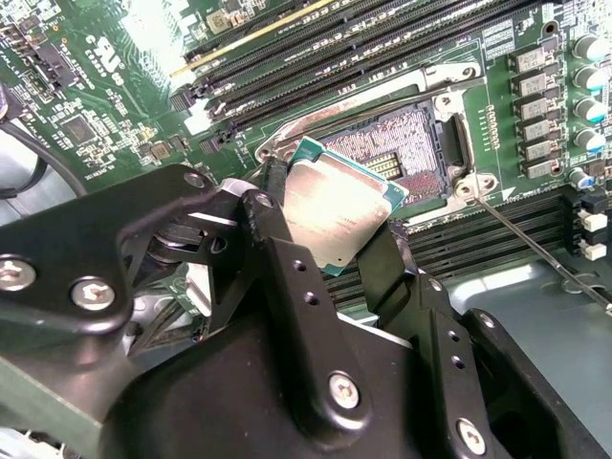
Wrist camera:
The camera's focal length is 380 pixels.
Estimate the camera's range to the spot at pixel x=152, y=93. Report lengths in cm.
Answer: 16.2
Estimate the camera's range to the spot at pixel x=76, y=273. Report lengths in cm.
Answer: 6.5
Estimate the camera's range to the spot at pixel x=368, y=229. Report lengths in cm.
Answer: 14.8
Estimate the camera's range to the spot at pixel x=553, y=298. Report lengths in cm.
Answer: 19.9
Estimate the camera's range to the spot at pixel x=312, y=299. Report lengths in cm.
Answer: 8.1
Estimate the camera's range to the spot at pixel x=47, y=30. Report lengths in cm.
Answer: 14.9
